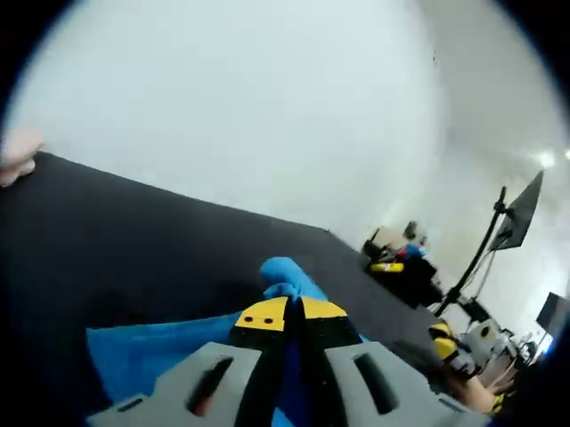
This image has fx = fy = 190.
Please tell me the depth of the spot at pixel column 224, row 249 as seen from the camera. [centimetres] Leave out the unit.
30.0
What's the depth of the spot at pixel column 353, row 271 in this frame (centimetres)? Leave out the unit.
50.4
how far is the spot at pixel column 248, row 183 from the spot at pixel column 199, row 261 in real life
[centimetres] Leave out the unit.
30.9
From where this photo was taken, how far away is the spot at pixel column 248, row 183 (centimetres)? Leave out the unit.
50.7
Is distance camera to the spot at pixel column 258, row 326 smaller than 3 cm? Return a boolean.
False
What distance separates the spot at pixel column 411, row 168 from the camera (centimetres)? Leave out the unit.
114.5
